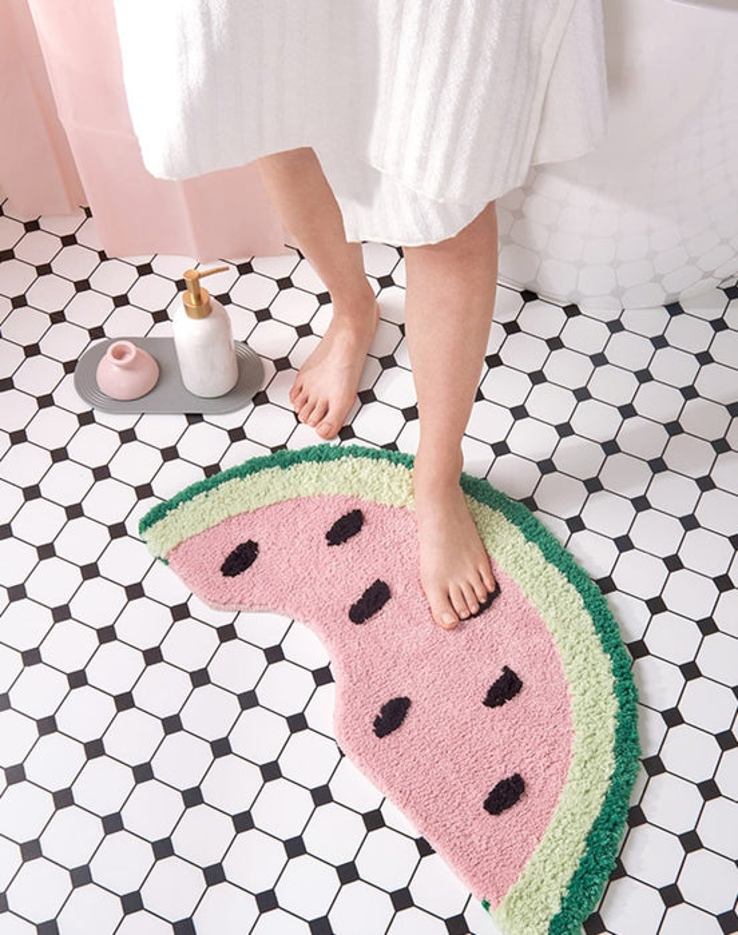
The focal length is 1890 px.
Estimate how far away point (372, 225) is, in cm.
210.7
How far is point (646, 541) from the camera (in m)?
2.531
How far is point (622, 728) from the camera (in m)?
2.385
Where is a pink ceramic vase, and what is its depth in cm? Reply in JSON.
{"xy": [127, 371], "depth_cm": 258.4}
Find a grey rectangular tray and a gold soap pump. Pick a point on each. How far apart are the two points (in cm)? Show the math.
Grey rectangular tray: pixel (167, 381), depth ≈ 263.0 cm
Gold soap pump: pixel (203, 339), depth ≈ 250.5 cm
Offset in the image plane ≈ 7.9 cm
Depth offset = 263.0 - 250.5 = 12.5 cm
Distance = √(offset in the image plane² + depth offset²) = √(7.9² + 12.5²) = 14.8 cm
